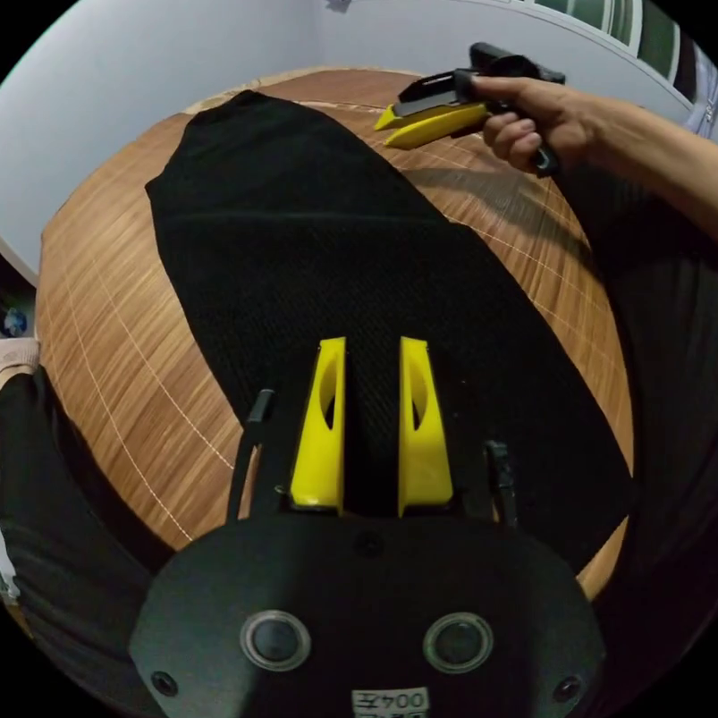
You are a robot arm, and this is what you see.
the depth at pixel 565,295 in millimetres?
~228 mm.
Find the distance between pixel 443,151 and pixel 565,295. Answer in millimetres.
~335 mm.
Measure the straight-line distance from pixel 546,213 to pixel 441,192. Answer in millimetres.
~177 mm.
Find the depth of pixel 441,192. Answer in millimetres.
~294 mm.
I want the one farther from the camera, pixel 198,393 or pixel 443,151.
Pixel 443,151.
